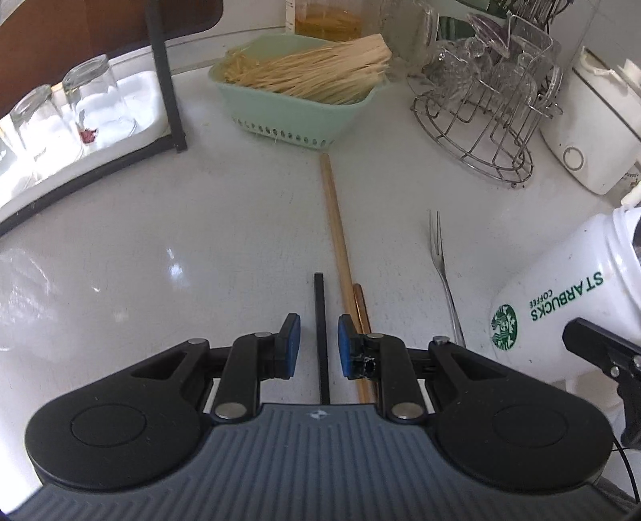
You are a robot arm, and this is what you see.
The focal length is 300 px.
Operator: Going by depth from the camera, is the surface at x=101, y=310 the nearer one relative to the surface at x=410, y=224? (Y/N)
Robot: Y
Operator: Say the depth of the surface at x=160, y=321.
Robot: 16.9 cm
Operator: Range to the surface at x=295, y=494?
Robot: 3.9 cm
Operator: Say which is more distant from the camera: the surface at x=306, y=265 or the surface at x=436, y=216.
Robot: the surface at x=436, y=216
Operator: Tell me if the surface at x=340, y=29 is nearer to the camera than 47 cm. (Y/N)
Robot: Y
